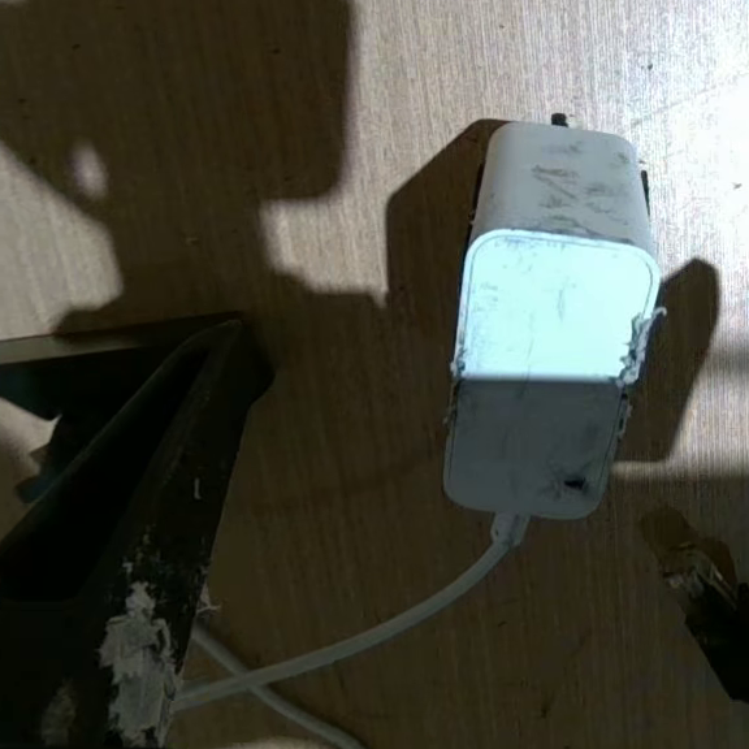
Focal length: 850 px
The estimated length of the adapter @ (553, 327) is 74 mm.
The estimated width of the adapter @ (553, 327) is 30 mm.
